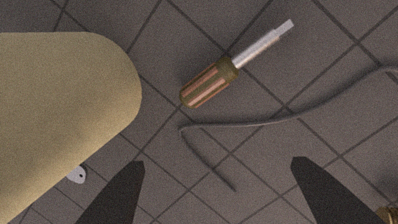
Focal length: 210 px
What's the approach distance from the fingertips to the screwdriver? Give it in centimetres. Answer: Along where the gripper points, the separation between its tips and the screwdriver is 4.4 cm.
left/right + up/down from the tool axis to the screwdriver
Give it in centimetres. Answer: Aligning the claw with the screwdriver in the gripper's own frame takes 1.0 cm to the right and 4.0 cm up.
